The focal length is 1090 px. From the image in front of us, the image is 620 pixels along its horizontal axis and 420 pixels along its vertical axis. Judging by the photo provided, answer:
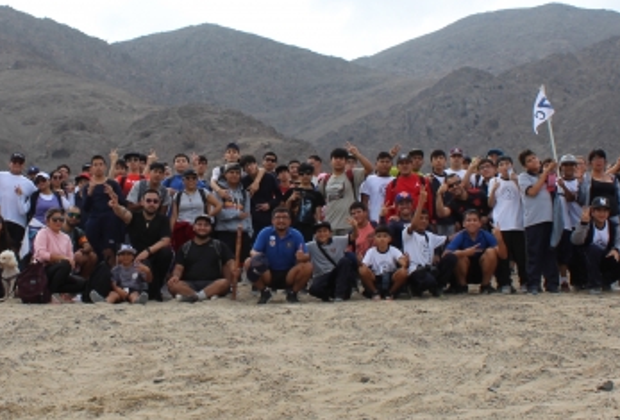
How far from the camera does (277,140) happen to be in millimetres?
39529

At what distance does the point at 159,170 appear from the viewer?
1199 centimetres

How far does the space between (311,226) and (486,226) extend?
195 cm

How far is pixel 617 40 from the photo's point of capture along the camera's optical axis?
63756 mm

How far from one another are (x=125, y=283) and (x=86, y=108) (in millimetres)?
34517

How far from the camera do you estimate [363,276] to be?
445 inches

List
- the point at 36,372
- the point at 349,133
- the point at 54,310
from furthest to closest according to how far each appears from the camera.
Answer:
1. the point at 349,133
2. the point at 54,310
3. the point at 36,372

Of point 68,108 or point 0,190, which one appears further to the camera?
point 68,108

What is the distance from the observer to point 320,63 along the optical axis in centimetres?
7766

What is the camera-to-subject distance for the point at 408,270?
11.3 meters

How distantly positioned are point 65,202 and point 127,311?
2.43m

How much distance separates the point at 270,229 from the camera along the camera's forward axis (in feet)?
37.8

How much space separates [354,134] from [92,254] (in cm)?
4352

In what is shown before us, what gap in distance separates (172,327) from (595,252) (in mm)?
4726

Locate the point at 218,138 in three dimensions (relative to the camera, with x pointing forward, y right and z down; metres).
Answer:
(39.91, -3.38, -2.64)

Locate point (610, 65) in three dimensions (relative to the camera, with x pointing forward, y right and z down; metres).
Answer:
(58.43, 15.86, -7.70)

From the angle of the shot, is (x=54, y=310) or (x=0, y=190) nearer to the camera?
(x=54, y=310)

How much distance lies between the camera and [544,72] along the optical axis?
188 feet

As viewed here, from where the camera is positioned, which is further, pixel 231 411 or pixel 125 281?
pixel 125 281

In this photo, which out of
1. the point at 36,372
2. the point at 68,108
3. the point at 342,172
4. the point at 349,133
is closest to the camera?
the point at 36,372

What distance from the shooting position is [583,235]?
11455mm

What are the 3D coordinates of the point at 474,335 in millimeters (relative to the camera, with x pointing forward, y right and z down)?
(9015, 1333, 1017)

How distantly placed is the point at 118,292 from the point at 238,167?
6.97 ft
